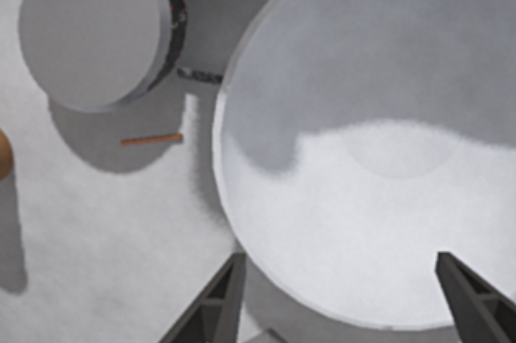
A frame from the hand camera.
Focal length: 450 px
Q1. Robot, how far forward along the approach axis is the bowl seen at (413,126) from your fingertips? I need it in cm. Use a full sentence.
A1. Along the gripper's pointing direction, the bowl seen at (413,126) lies ahead of the fingertips by 10.7cm.

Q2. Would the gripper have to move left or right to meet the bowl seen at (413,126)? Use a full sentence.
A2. Aligning the TCP with the bowl seen at (413,126) requires a shift to the right.

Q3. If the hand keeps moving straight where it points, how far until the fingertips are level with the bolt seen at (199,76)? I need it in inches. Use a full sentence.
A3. Along the tool axis, the bolt seen at (199,76) sits beyond the tool tip by 4.2in.

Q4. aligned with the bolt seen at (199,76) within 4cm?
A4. No.

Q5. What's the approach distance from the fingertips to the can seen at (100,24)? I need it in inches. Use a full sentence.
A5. The gripper's remaining advance to be level with the can seen at (100,24) is 3.2in.

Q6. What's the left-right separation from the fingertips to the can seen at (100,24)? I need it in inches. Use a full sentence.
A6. The horizontal offset in the image from the tool tip to the can seen at (100,24) is 4.1in left.

